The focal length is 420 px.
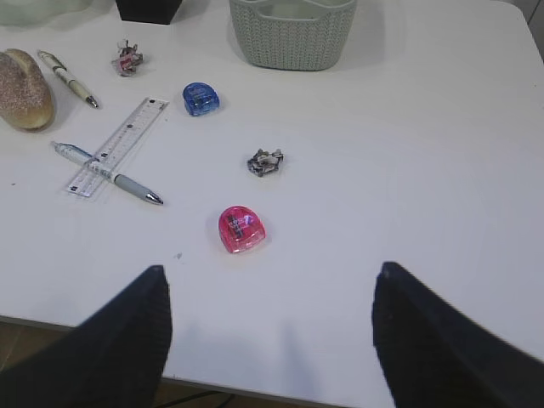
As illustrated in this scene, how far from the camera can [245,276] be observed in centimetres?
35.3

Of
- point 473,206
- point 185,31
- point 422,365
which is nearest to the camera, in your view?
point 422,365

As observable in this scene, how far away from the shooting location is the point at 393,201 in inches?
15.80

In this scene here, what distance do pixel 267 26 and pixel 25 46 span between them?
33.0 cm

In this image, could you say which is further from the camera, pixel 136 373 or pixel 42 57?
pixel 42 57

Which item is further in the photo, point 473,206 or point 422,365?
point 473,206

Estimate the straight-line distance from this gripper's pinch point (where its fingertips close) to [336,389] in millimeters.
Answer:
220

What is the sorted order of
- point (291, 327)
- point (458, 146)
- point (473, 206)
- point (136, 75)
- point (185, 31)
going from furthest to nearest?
point (185, 31), point (136, 75), point (458, 146), point (473, 206), point (291, 327)

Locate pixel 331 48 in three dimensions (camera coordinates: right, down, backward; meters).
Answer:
(0.068, -0.166, -0.498)

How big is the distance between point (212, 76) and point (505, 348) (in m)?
0.49

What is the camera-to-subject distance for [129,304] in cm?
9.3

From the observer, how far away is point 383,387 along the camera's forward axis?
0.988ft

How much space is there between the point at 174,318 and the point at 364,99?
323 mm

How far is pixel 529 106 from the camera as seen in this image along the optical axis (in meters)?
0.48

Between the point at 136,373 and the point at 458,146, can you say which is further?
the point at 458,146

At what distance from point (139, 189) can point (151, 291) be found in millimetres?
314

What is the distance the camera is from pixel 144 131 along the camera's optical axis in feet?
1.51

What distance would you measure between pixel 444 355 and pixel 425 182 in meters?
0.36

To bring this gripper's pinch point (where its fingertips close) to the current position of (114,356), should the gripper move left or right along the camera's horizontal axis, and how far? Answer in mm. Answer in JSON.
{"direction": "left", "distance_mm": 29}

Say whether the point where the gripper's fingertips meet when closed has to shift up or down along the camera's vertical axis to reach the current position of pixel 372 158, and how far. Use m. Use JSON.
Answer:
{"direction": "up", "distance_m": 0.056}

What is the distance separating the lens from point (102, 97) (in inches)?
19.45

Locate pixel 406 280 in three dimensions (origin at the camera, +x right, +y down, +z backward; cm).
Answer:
(3.3, 2.3, -10.3)

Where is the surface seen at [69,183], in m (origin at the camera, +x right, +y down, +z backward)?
(-0.202, -0.004, -0.414)

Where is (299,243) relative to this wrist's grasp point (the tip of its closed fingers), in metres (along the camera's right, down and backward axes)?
(0.024, 0.025, -0.252)

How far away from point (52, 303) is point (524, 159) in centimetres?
46.4

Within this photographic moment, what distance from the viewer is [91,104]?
0.48 meters

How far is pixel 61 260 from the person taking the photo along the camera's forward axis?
363 mm
